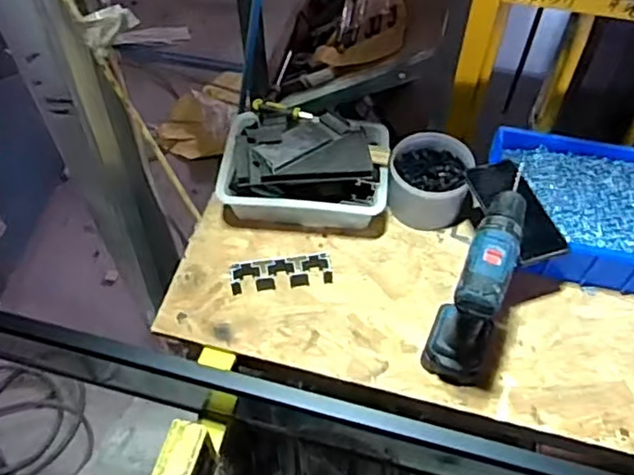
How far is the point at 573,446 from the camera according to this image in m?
0.75

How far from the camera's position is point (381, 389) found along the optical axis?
77.0 cm

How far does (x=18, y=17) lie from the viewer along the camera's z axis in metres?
0.68

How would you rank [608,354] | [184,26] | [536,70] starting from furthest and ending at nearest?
[184,26] → [536,70] → [608,354]

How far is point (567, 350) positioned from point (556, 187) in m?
0.23

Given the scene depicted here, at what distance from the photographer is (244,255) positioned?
2.898 ft

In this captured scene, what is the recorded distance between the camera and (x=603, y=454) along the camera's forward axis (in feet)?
2.43

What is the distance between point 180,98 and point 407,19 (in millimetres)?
1511

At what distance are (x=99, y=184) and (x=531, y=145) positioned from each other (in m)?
0.63

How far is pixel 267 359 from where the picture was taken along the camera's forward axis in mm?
795

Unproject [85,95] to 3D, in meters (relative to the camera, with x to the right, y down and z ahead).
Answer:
(-0.276, -0.170, 0.740)

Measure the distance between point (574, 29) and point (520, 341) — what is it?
0.51 m

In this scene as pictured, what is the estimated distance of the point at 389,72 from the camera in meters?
0.85

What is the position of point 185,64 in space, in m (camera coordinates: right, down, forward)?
(-0.536, -0.708, 2.535)

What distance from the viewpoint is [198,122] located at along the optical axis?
2330 millimetres

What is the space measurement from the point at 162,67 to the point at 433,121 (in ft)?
6.31

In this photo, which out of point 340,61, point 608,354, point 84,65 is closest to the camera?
point 84,65

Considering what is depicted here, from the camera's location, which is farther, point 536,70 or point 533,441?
point 536,70

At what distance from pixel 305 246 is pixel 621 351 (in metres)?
0.44

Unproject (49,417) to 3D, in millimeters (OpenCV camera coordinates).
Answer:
(-731, 493, 1699)

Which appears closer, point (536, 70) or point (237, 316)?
point (237, 316)

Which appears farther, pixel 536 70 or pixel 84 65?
pixel 536 70

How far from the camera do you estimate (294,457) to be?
1270 mm
